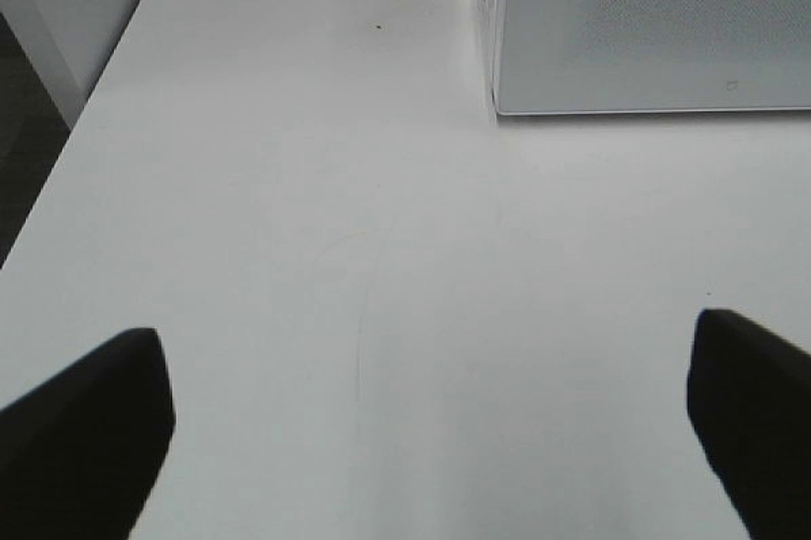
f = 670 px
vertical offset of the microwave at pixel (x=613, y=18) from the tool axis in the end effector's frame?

Up 37 millimetres

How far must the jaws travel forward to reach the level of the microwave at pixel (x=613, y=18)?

386 millimetres

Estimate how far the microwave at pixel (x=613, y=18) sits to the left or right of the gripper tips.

Right 133 millimetres

